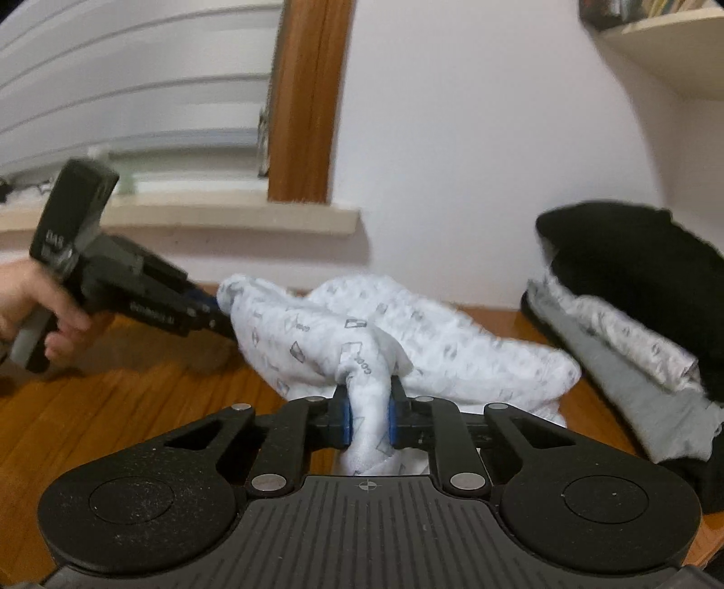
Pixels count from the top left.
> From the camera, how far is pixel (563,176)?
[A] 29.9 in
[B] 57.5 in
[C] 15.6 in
C
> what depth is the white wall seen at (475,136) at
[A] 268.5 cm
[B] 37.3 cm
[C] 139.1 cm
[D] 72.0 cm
B
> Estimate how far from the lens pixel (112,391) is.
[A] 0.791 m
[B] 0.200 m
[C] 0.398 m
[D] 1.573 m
B
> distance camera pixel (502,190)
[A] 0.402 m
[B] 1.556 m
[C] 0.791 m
A
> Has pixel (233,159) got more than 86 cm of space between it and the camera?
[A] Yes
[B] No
B
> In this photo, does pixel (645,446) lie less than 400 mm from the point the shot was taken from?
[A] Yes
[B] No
A
